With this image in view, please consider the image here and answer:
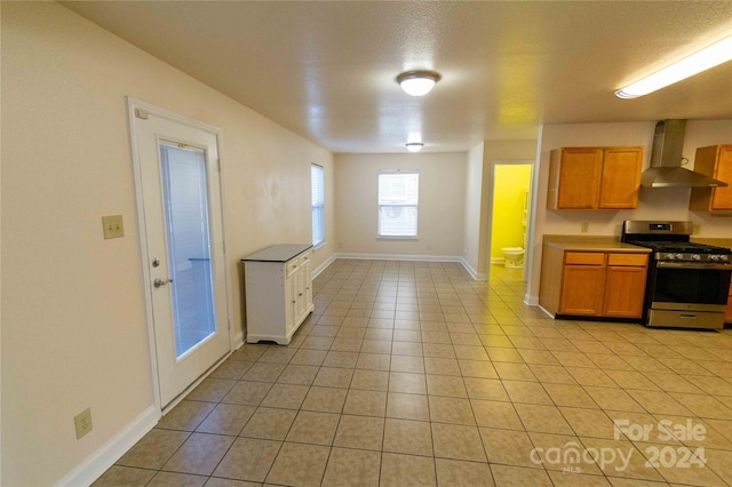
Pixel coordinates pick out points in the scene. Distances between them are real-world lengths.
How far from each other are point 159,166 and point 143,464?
6.05 ft

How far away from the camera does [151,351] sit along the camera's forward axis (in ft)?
7.30

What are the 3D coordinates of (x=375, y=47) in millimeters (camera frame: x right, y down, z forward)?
(60, -1216, 2051)

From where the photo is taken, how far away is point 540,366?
9.86 feet

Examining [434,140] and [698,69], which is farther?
[434,140]

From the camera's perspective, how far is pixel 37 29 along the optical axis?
1.53m

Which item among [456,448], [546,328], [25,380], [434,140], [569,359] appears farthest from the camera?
[434,140]

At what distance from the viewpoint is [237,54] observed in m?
2.18

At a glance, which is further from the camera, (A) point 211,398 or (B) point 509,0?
(A) point 211,398

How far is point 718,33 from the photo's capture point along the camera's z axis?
1.89 m

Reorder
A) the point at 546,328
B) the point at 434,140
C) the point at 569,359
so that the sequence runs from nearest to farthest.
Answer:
the point at 569,359 → the point at 546,328 → the point at 434,140

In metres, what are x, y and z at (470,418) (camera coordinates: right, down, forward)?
(0.73, 1.22, 2.29)

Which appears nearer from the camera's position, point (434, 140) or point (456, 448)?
point (456, 448)

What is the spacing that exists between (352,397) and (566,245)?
3.21m

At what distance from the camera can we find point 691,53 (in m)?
2.14

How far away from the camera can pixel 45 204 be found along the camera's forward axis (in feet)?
5.13

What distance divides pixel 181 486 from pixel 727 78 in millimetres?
4621

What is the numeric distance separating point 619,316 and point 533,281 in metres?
1.01

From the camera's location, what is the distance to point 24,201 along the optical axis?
148 cm

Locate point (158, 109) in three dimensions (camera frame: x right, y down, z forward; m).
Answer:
(-1.40, -0.91, 2.24)

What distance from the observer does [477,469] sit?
74.0 inches

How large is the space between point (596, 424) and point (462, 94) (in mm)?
2786

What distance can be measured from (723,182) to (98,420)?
6.15 metres
